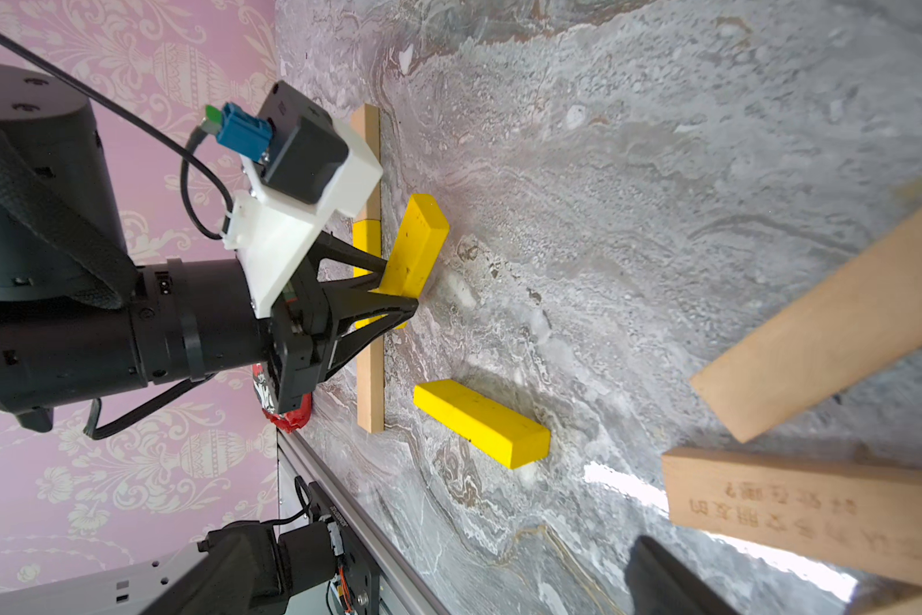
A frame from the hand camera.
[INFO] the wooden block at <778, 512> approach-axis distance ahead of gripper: 24mm
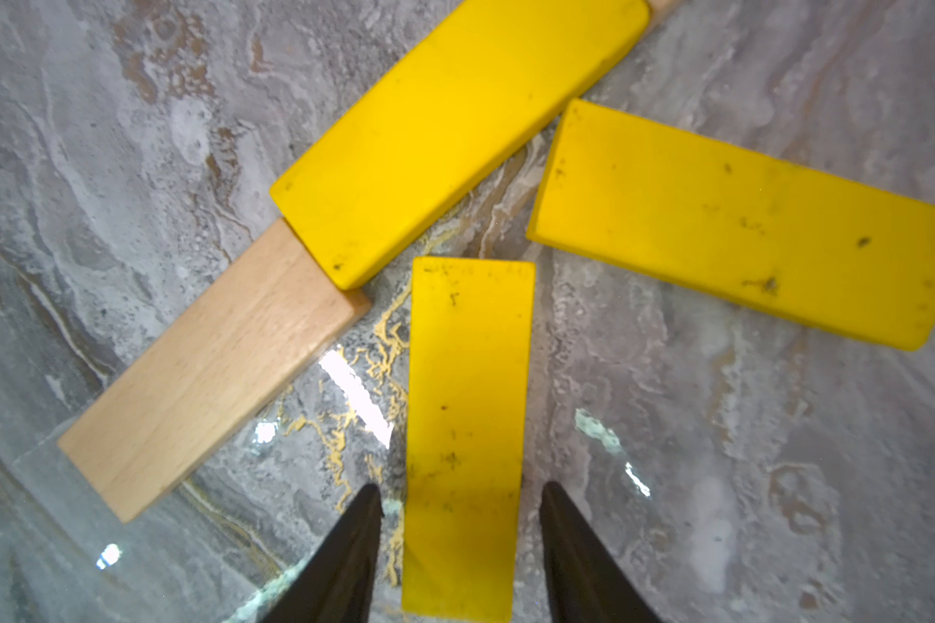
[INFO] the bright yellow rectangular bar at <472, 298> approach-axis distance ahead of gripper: 14mm
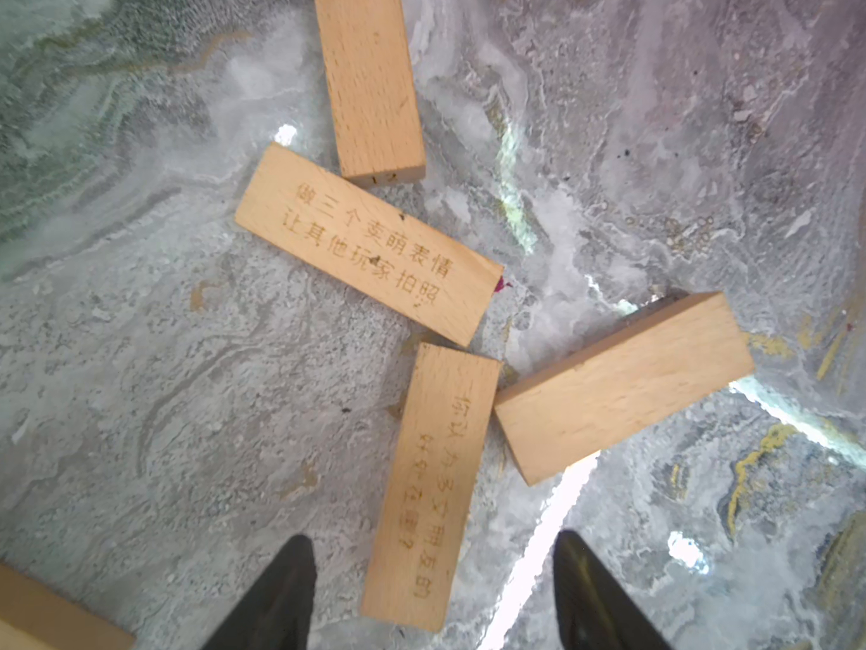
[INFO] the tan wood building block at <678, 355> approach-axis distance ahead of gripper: 44mm
